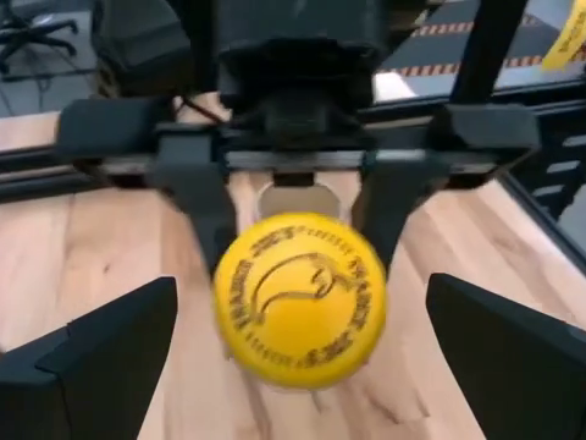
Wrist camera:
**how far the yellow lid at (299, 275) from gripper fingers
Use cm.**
about 0.6 centimetres

